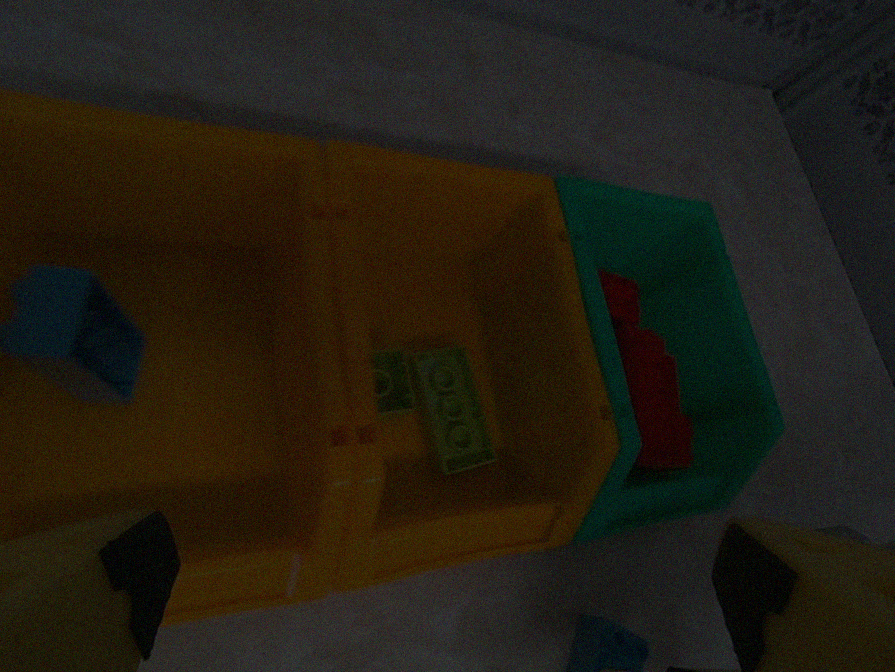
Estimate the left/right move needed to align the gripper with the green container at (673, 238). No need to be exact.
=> 6 inches to the right
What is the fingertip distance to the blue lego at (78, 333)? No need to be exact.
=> 6 inches
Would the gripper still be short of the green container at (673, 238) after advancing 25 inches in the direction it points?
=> nope
